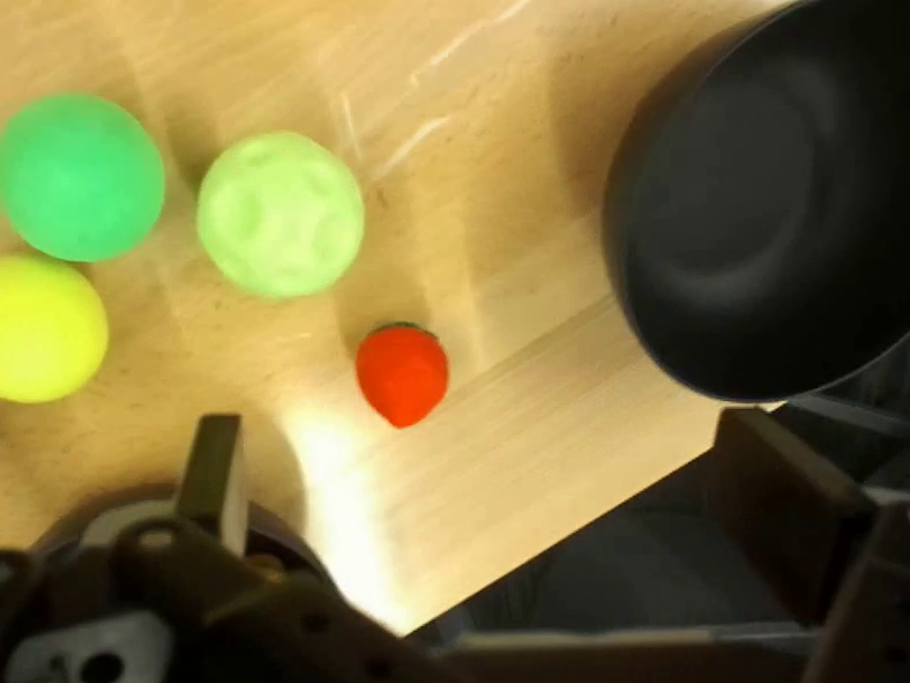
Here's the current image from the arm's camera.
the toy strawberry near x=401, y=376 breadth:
4.1 cm.
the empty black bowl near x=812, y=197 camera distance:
39.6 cm.
